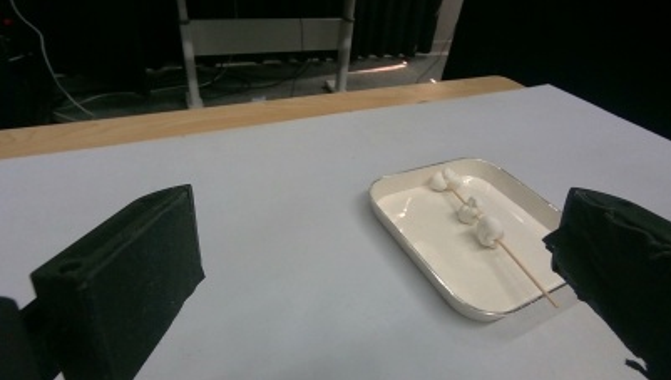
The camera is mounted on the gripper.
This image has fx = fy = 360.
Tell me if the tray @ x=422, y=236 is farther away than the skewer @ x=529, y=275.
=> yes
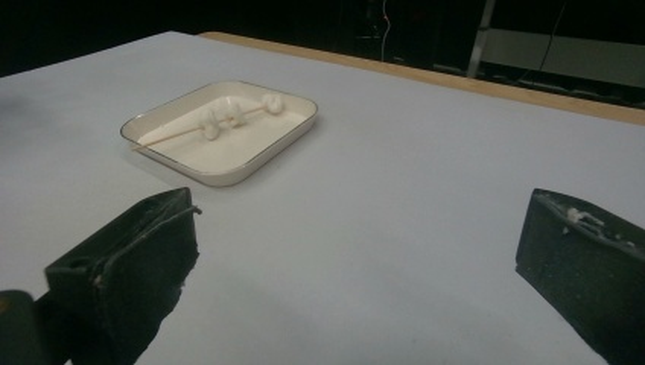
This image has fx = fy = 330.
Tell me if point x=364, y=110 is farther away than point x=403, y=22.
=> no
